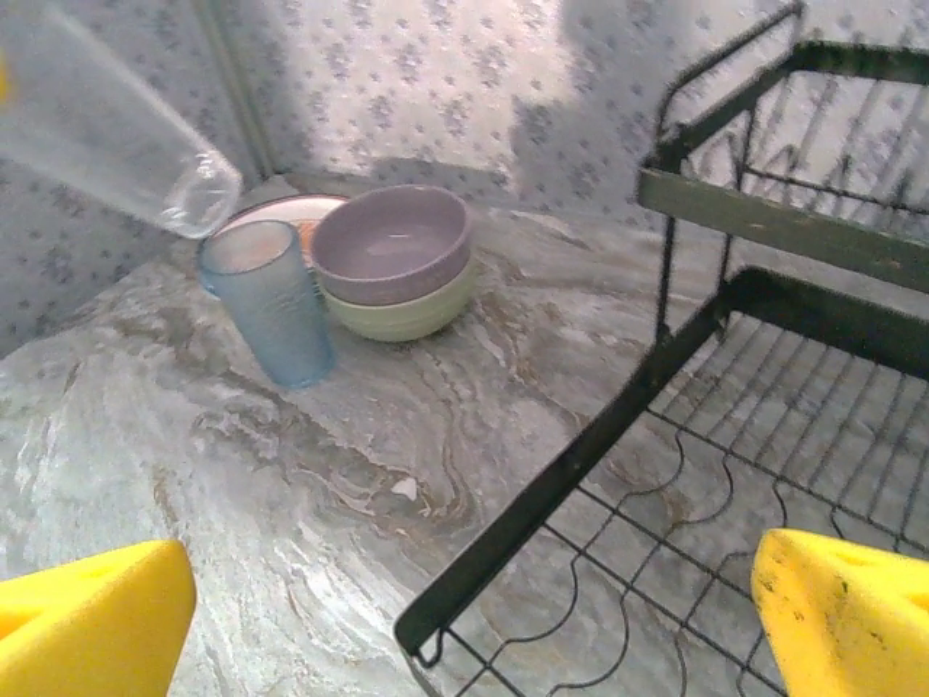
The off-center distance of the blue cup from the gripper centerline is 0.179m to the left.
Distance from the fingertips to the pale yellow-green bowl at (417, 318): 0.427m.
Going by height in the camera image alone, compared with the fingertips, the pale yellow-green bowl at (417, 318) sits higher.
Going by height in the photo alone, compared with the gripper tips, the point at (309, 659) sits lower.
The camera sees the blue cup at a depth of 0.475m.
